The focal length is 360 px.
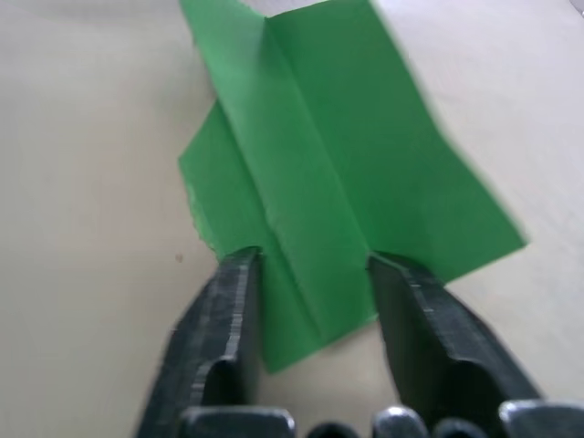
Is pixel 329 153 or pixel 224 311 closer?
pixel 224 311

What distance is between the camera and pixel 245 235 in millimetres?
106

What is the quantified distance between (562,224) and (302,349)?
5.23 inches

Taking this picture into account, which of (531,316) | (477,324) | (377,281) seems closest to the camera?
(477,324)

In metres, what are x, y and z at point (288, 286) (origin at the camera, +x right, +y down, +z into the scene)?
(-0.001, 0.020, 0.100)

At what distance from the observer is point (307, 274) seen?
0.101 m

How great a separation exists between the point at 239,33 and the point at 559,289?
0.510 feet

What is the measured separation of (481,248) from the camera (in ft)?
0.287

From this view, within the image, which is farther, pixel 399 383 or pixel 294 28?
pixel 294 28

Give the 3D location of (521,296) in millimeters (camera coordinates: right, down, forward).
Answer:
(81, 29, 126)

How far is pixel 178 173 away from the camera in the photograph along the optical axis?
11.7 centimetres

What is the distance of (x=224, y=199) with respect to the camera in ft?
0.364

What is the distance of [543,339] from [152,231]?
0.435 feet

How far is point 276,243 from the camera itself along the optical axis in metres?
0.105

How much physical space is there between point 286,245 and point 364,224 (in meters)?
0.026

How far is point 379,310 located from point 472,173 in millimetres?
43

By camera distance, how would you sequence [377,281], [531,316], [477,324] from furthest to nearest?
[531,316], [377,281], [477,324]

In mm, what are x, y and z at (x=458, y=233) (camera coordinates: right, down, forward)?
(42, 4, 90)

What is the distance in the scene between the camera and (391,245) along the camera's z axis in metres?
0.103

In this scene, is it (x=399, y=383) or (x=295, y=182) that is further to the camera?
(x=295, y=182)

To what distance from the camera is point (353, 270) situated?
0.106 metres

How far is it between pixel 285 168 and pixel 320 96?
0.108 feet

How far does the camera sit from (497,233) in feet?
0.285
